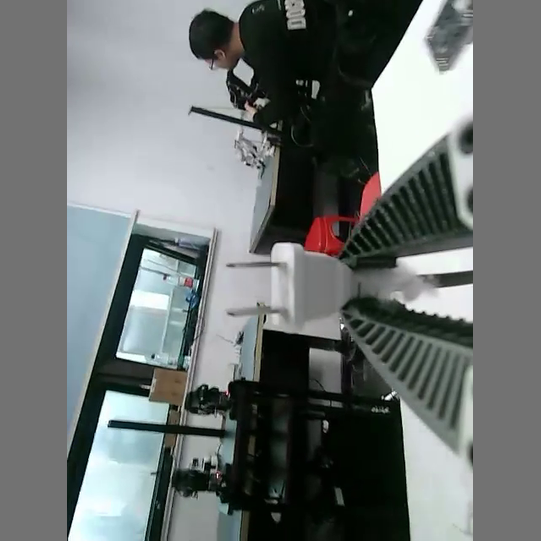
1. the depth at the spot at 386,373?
about 97 mm
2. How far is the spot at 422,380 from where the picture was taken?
about 86 mm
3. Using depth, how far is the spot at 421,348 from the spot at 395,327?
about 10 mm
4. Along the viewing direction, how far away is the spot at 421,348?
about 89 mm
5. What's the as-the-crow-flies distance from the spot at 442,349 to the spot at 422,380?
about 8 mm
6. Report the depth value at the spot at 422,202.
about 88 mm
